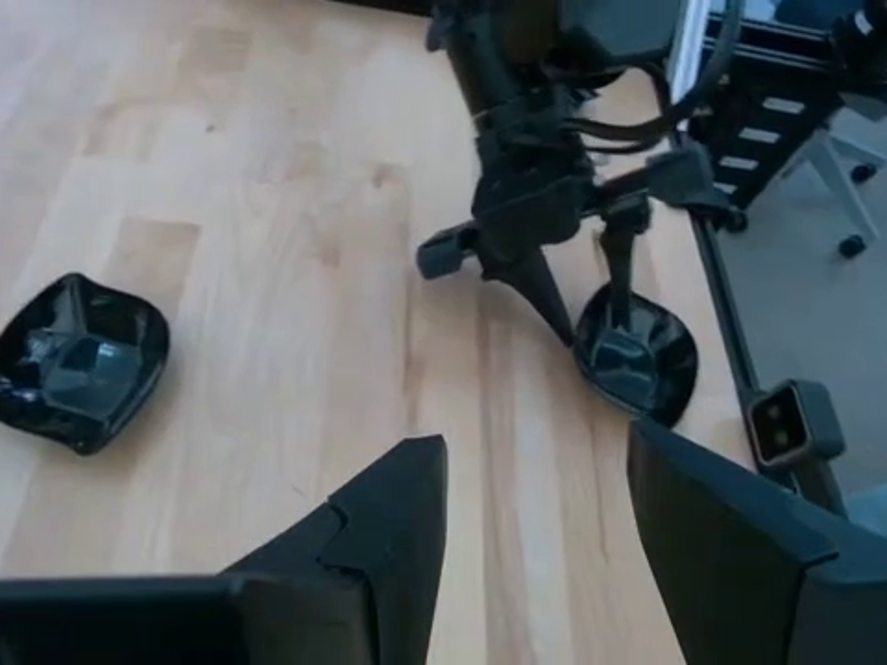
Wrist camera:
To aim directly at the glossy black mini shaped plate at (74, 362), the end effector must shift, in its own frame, down.
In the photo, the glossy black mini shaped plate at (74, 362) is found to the left of the gripper.
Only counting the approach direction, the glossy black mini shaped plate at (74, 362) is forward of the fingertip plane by 19cm.
